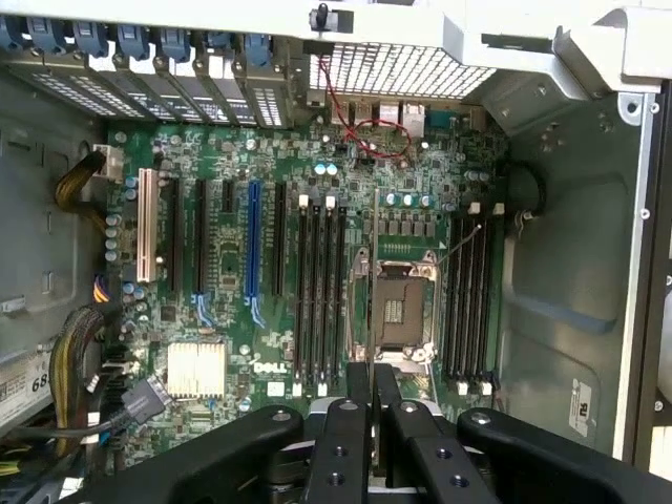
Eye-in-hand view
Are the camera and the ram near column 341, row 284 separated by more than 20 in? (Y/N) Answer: N
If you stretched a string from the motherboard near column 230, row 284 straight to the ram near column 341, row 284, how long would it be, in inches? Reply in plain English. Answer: roughly 3.5 in
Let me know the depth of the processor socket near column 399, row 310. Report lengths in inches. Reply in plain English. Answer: 13.6 in.
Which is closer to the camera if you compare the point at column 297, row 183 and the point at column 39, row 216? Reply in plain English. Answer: The point at column 39, row 216 is closer to the camera.
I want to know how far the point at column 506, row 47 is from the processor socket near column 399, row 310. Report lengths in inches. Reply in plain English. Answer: It's about 8.1 in.
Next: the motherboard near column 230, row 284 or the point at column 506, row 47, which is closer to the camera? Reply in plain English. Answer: Should be the point at column 506, row 47.
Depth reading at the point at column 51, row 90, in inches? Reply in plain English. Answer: I'd estimate 9.9 in.
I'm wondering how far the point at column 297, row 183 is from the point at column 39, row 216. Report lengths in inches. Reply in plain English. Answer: Looks like 7.0 in.
